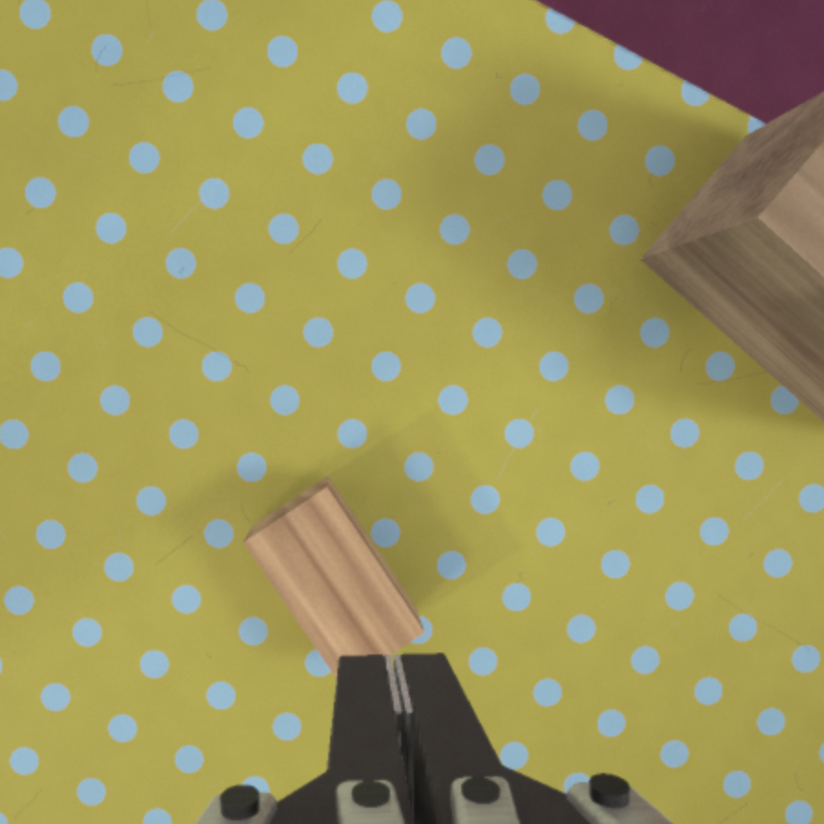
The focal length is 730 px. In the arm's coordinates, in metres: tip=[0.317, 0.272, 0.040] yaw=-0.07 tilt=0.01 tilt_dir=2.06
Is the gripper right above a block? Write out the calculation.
Block: pixel (332, 576)
Spot straight below the gripper: (372, 580)
Error right in the picture: about -0.011 m
Error up in the picture: about 0.001 m
Picture right, in the arm's axes = (cos(yaw), sin(yaw)) = (cos(-0.07), sin(-0.07)) = (0.998, -0.070)
Picture up, in the arm's axes = (-sin(yaw), cos(yaw)) = (0.070, 0.998)
Move = error right * picture right + error up * picture up = -0.011 * (0.998, -0.070) + 0.001 * (0.070, 0.998) = (-0.011, 0.002) m
Target = tip + move = (0.317, 0.272) + (-0.011, 0.002) = (0.306, 0.274) m
Distance to move = sqrt((-0.011)^2 + 0.002^2) = 0.011 m
Lined up (within 0.02 m)? 0.011 < 0.02, so yes
